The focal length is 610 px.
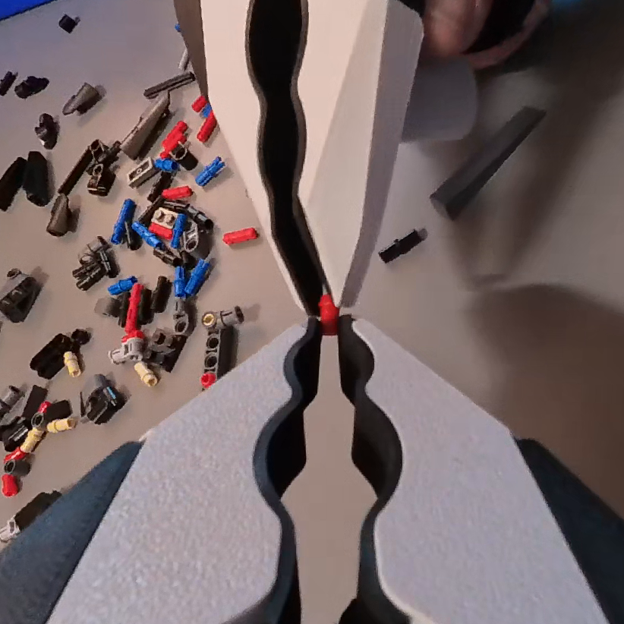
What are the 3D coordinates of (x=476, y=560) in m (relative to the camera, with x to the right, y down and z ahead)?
(0.020, 0.031, 0.071)

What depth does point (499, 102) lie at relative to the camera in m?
0.23

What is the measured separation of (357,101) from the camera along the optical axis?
0.445ft

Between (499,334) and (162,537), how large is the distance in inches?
5.68

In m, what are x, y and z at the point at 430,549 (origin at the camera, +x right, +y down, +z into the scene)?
(0.015, 0.030, 0.073)

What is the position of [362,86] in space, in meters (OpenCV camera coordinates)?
(0.011, -0.046, 0.135)

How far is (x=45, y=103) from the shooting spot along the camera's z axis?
1.312ft

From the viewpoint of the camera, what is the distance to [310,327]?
127mm

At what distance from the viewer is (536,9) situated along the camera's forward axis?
0.19m

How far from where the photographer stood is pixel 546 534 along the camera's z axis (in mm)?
75

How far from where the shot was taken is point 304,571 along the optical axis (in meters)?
0.19

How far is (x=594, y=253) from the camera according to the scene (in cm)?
19.1

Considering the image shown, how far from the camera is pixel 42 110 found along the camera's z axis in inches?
15.70
